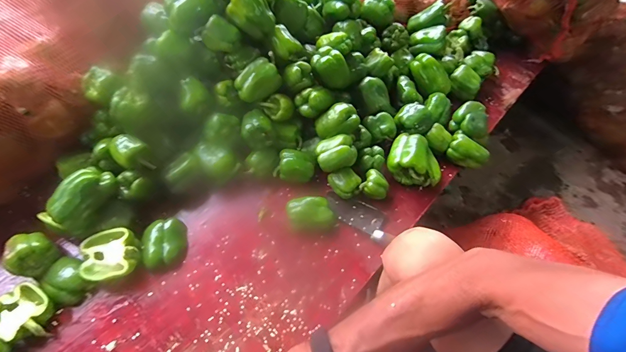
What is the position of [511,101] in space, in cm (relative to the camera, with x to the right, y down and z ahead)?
(59.1, -22.1, 93.1)

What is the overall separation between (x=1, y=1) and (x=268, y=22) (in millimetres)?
475

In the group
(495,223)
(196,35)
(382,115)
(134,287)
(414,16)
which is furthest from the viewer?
(414,16)

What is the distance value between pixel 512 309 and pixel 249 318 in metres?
0.40

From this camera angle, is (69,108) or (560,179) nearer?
(69,108)

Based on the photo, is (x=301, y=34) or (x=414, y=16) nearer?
(x=301, y=34)

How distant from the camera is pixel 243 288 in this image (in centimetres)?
56.0

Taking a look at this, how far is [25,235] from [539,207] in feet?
4.33

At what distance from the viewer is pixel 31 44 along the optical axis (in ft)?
1.82

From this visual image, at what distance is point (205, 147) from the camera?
65.3 centimetres

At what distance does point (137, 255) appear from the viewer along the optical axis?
0.55 metres

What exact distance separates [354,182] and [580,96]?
1.09m

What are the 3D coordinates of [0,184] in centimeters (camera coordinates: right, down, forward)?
(-60.7, 1.6, 60.6)

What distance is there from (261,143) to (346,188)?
0.20 meters

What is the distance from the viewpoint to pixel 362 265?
59.4 cm

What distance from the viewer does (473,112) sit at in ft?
2.49

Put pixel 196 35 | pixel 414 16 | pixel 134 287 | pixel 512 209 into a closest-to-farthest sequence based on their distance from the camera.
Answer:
pixel 134 287, pixel 196 35, pixel 414 16, pixel 512 209

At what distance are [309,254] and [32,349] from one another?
48.5 centimetres

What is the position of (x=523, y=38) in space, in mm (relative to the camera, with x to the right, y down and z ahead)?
(695, -454, 1031)

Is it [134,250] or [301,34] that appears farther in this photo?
[301,34]

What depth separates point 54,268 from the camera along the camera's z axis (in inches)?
21.17

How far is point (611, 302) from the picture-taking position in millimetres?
226

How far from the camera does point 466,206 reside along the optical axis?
103.8 centimetres
